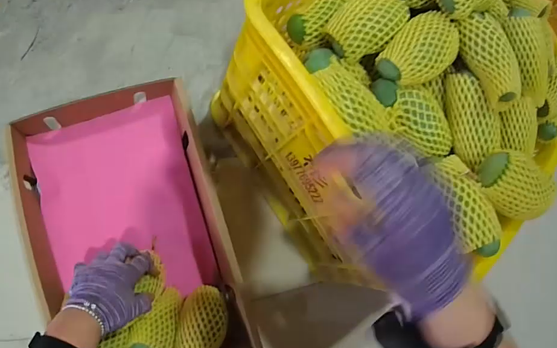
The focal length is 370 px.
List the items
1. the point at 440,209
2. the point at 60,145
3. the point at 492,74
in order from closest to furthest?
1. the point at 440,209
2. the point at 492,74
3. the point at 60,145

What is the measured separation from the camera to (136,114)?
0.542 meters

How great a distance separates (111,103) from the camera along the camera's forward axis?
0.526 metres

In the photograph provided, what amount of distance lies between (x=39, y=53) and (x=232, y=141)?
1.323 feet

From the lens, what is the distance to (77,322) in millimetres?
326

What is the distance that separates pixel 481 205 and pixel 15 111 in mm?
716

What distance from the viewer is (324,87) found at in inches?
14.42

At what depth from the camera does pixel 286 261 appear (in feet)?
2.008

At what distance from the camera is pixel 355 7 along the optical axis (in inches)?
15.83

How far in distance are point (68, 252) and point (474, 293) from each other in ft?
1.782

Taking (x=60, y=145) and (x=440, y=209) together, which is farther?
(x=60, y=145)

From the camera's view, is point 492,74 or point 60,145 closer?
point 492,74

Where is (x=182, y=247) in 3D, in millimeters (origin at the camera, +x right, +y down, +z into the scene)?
(-147, 114, 554)

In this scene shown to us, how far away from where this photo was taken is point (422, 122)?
40.3cm

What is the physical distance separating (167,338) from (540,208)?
0.513 m

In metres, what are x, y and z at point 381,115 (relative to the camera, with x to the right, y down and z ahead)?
(0.112, -0.062, 0.386)

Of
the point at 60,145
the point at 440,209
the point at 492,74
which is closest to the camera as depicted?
the point at 440,209

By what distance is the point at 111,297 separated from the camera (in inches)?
14.68

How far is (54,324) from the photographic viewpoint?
0.314 meters

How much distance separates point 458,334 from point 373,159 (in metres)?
0.146

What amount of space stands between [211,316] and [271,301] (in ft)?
0.514

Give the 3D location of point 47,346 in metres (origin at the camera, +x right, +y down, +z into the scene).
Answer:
(-0.225, 0.175, 0.289)
